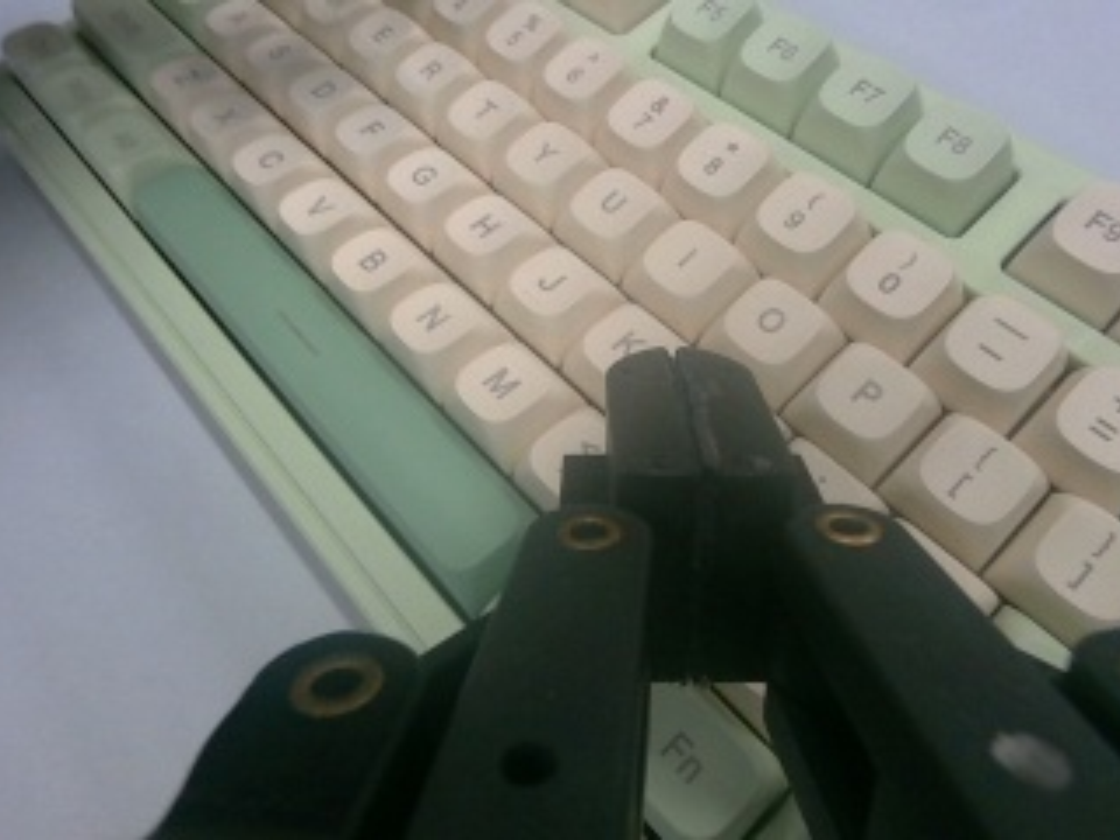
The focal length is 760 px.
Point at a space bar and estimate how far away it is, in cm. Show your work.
Position in the image: (453, 509)
Opposite edges: (294, 411), (369, 342)
Size in the image = √((369 − 294)² + (411 − 342)²) = 102 px
Actual size ≈ 1.7 cm
Depth = focal length × actual size ÷ size in the image = 760 × 1.7 ÷ 102 = 12.7 cm
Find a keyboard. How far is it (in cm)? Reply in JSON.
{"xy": [411, 201], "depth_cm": 14.4}
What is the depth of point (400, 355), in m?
0.131
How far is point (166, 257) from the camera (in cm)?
15.4
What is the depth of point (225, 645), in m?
0.137
